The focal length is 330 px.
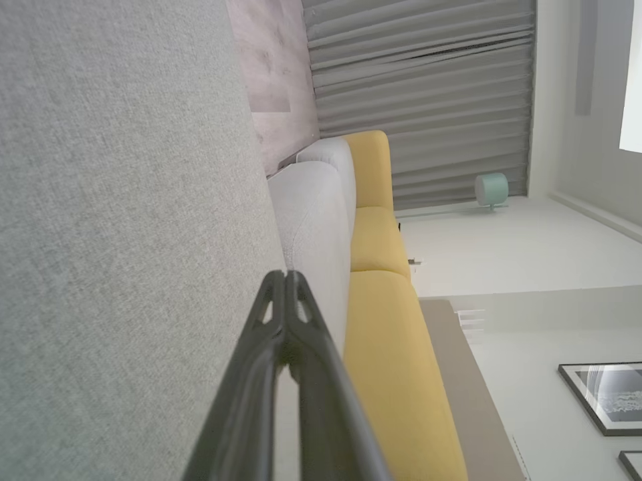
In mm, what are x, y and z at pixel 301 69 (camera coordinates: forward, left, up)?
(2826, 174, 1463)

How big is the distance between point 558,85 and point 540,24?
1.828ft

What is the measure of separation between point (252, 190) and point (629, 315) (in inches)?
97.41

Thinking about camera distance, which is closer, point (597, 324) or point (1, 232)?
point (1, 232)

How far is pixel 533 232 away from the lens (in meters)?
2.777

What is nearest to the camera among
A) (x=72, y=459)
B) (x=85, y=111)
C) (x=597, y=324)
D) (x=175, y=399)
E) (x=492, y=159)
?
(x=72, y=459)

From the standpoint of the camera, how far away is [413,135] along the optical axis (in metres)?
3.558

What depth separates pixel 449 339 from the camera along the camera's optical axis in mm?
1691

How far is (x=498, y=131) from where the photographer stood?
347.9 cm

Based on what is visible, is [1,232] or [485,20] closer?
[1,232]

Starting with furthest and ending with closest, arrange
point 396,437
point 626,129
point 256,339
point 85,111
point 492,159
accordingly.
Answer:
point 492,159, point 626,129, point 396,437, point 85,111, point 256,339

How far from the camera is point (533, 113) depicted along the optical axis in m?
3.321

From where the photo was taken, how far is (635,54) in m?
2.339

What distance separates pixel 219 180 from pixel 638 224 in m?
3.298

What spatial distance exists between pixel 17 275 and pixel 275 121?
6.193ft

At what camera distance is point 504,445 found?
3.704 feet

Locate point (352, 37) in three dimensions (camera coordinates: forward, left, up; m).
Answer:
(3.290, -0.301, 1.983)

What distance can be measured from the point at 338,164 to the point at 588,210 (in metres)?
2.443

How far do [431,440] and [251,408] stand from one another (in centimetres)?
96.6

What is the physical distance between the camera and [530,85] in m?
3.308

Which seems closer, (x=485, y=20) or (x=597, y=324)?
(x=597, y=324)

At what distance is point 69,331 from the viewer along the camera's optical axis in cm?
10.7

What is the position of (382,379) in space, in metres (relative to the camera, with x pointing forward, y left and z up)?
(1.038, -0.191, -0.438)
